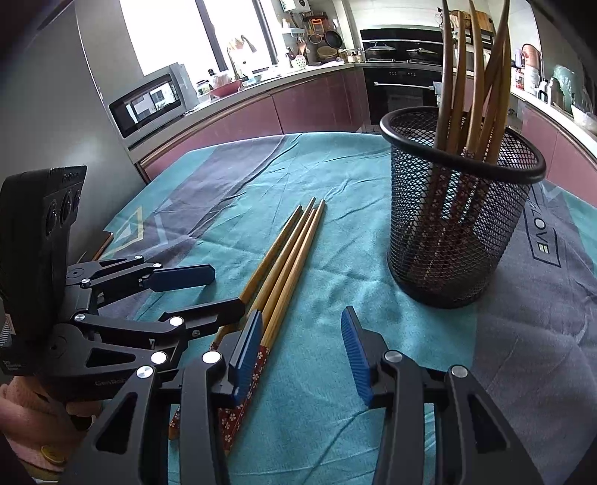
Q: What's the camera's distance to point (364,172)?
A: Approximately 0.235 meters.
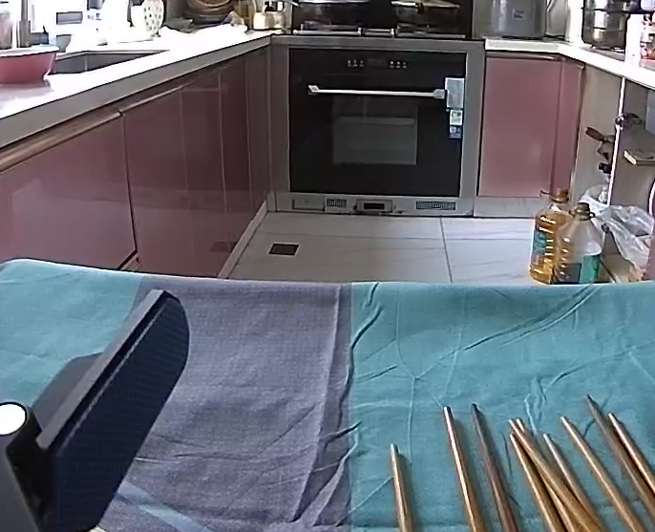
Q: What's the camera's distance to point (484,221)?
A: Approximately 2.517 meters.
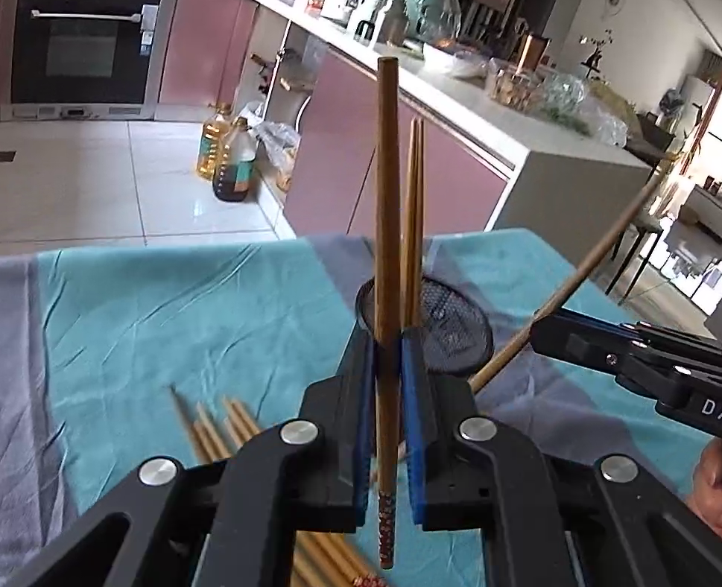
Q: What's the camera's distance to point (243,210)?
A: Approximately 1.786 meters.
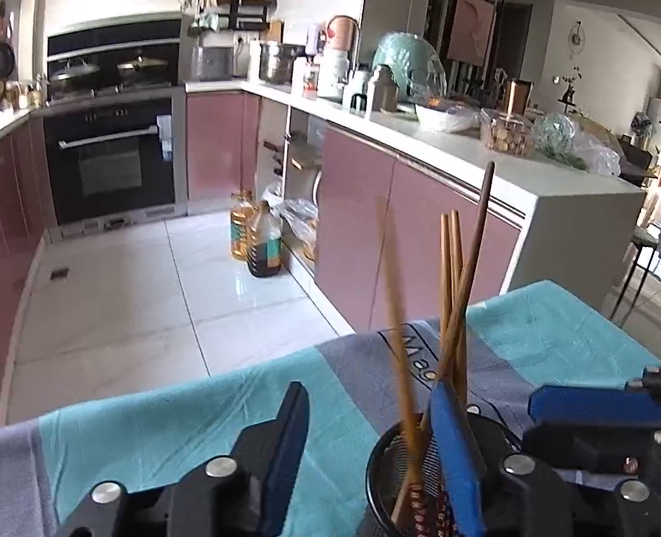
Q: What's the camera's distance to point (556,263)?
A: Approximately 0.731 meters.
